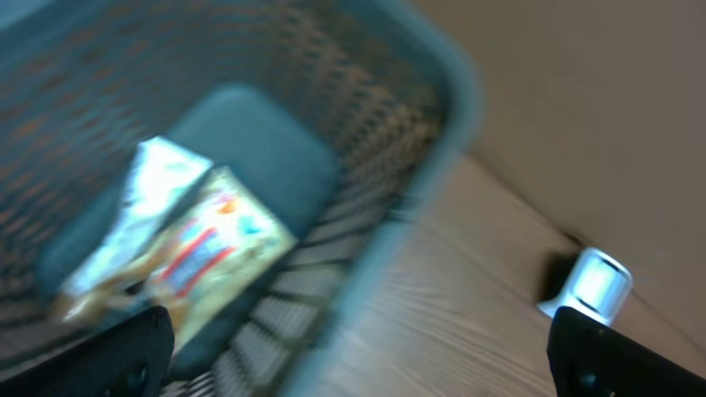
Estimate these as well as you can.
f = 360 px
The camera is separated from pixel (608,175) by 533 millimeters.
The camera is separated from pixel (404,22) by 316 millimeters.
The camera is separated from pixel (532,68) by 474 millimeters.
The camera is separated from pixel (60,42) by 257 millimeters.
